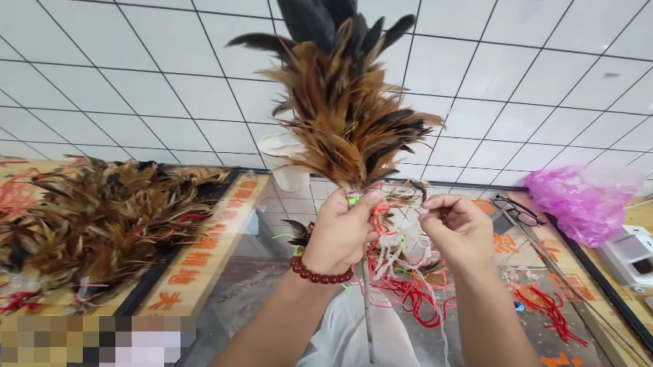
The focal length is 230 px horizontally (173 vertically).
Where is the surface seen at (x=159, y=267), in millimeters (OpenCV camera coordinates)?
(-265, 184, 428)

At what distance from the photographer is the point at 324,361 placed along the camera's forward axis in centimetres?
42.2

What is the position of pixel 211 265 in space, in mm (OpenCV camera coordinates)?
(-194, 190, 434)

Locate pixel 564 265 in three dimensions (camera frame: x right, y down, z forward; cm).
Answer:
(47.8, 21.6, 35.9)

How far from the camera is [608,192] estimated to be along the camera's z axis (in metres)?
0.381

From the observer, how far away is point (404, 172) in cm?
58.3

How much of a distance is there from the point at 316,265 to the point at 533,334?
387mm

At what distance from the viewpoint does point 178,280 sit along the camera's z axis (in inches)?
16.35

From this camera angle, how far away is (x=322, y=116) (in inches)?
8.72

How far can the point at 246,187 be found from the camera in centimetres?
60.8

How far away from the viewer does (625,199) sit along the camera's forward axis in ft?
1.203

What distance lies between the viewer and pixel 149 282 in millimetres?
412

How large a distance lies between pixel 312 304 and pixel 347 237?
0.313 ft

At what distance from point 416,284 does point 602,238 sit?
17.71 inches

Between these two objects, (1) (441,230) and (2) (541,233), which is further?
(2) (541,233)

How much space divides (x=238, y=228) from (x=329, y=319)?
0.324 m

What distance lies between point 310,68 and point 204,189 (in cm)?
46.4

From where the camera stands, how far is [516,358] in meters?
0.172

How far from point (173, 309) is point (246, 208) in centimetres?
25.3
